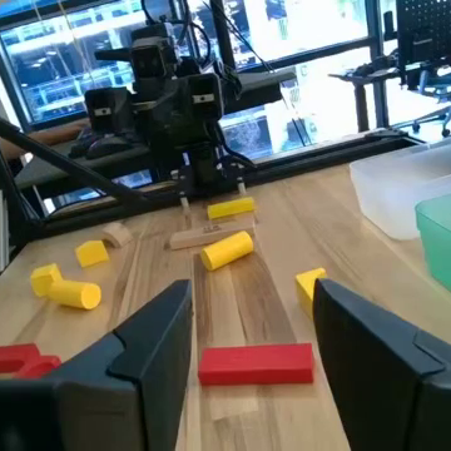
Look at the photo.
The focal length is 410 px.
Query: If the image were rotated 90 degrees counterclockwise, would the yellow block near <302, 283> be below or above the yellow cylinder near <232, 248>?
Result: above
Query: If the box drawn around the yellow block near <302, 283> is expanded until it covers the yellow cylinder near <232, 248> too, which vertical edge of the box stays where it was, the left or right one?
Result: right
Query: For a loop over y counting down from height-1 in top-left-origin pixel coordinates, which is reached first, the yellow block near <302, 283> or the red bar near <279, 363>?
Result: the red bar
